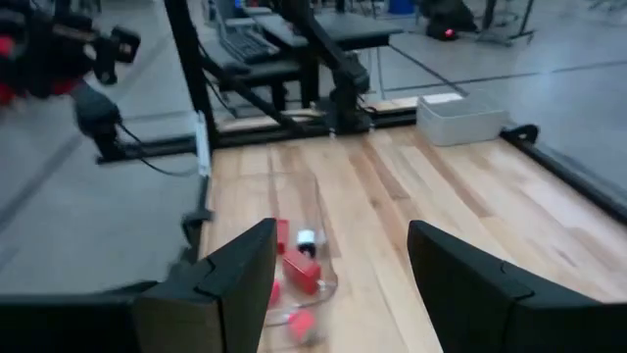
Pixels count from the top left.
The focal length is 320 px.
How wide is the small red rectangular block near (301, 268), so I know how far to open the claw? Probably around 6.0 centimeters.
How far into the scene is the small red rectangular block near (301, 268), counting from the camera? The camera is 44.6 centimeters from the small red rectangular block near (301, 268).
